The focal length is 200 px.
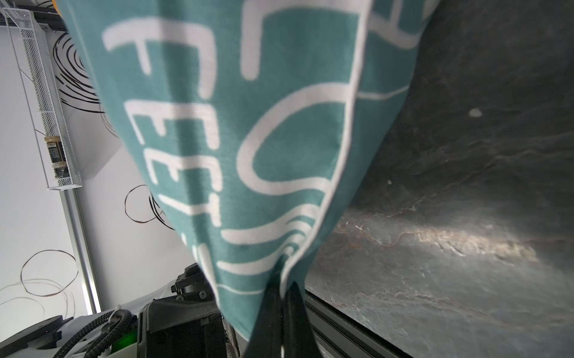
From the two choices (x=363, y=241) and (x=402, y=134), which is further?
(x=363, y=241)

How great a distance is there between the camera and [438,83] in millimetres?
103

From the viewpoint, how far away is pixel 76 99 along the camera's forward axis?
643 millimetres

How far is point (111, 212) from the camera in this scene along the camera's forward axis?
663 millimetres

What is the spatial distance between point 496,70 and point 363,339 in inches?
8.13

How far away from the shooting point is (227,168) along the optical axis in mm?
61

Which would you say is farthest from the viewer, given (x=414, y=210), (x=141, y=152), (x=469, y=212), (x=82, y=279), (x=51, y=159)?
(x=82, y=279)

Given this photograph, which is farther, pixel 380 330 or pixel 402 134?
pixel 380 330

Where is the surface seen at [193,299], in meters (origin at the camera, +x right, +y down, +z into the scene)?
(-0.085, 0.109, 0.194)

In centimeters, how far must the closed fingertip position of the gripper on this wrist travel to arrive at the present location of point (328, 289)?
14.7

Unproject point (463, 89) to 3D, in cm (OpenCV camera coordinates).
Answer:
(8.6, -3.9, 9.5)

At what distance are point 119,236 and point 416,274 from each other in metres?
0.840

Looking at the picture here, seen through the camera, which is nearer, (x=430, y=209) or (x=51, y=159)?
(x=430, y=209)

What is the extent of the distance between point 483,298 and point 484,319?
0.45 inches

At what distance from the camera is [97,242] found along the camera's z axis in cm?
64.4

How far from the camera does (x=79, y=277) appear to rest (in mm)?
614

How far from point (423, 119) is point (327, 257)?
0.485ft

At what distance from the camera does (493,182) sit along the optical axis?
9.3 cm

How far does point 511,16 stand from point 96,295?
96.1cm

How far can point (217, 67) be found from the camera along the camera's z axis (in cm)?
4.9

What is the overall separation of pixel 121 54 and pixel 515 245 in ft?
0.534

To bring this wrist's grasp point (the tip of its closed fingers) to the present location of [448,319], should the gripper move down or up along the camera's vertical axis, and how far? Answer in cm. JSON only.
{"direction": "down", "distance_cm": 2.9}

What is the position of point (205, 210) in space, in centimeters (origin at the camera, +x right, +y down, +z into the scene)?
(-2.6, 1.0, 6.9)

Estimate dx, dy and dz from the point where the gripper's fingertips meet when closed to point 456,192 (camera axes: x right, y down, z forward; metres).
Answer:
(0.092, -0.044, 0.011)

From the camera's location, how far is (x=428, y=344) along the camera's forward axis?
0.446ft

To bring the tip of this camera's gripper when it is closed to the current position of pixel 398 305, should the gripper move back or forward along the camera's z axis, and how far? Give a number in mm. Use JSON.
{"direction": "forward", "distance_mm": 54}

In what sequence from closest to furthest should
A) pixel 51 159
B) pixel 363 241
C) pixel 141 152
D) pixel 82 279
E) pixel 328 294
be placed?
pixel 141 152 → pixel 363 241 → pixel 328 294 → pixel 51 159 → pixel 82 279
